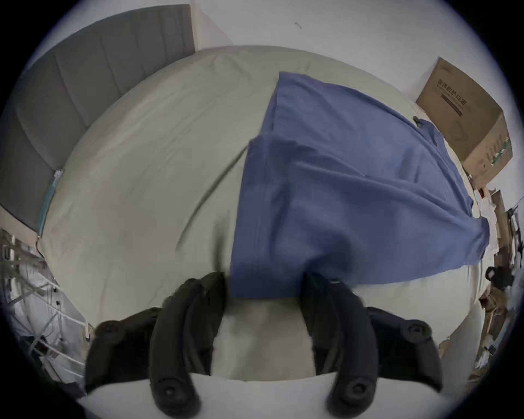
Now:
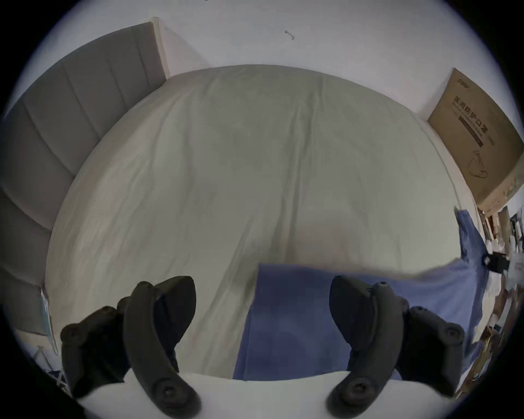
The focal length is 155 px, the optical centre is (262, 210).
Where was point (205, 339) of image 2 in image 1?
[261, 93]
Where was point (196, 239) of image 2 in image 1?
[256, 73]
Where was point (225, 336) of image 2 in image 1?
[274, 92]
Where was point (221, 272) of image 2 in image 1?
[271, 79]
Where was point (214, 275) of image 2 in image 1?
[267, 79]
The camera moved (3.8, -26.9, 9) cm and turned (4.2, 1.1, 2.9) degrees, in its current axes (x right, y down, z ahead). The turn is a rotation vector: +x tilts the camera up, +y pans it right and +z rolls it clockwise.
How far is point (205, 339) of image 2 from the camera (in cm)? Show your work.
In image 1: (261, 93)
Lens distortion: too large to triangulate
Depth by eye ≈ 10.2 cm
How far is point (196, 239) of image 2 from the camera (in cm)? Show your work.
In image 1: (256, 73)
Lens distortion: too large to triangulate
Depth by eye ≈ 14.5 cm
